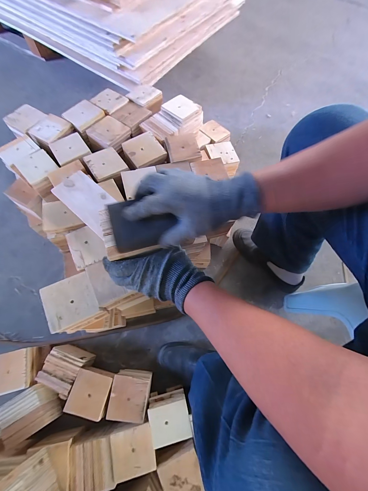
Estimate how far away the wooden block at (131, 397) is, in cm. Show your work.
Edge pixels: (134, 369), (124, 422)
Real span: about 13.6 cm
Span in pixels = sqrt((134 - 124)^2 + (422 - 369)^2) = 54 px
Focal length: about 210 px
Depth = focal length * real span / span in pixels = 210 * 13.6 / 54 = 52.9 cm
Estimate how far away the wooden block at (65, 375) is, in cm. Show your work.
Edge pixels: (92, 353), (61, 398)
Real span: about 14.4 cm
Span in pixels = sqrt((92 - 61)^2 + (398 - 353)^2) = 55 px
Depth = focal length * real span / span in pixels = 210 * 14.4 / 55 = 55.0 cm
